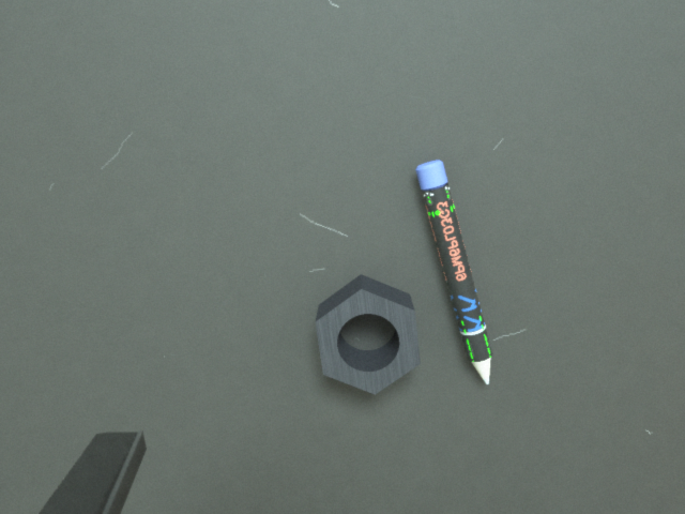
### Estimate, in the real 3D scene, the distance from the nut at pixel (x=375, y=361) to the pen at pixel (x=455, y=265). Roughly is fine. Answer in a sentence.
In the real scene, the nut at pixel (x=375, y=361) and the pen at pixel (x=455, y=265) are separated by 5 centimeters, point to point.

### Let me know whether the nut at pixel (x=375, y=361) is farther from the camera than 44 centimeters. Answer yes or no.
No.

### What is the distance between the camera and the pen at pixel (x=455, y=265)? Roughly is fine. Answer in a sentence.
The pen at pixel (x=455, y=265) lies at roughly 21 centimeters from the camera.

### Give me the range from the camera to the surface at (x=436, y=71). Roughly is fine. Answer in a sentence.
From where the picture was taken, the surface at (x=436, y=71) is about 21 centimeters away.

### depth of the surface at (x=538, y=1)
Roughly is fine. Answer in a sentence.
The z-distance from the camera to the surface at (x=538, y=1) is 20 centimeters.

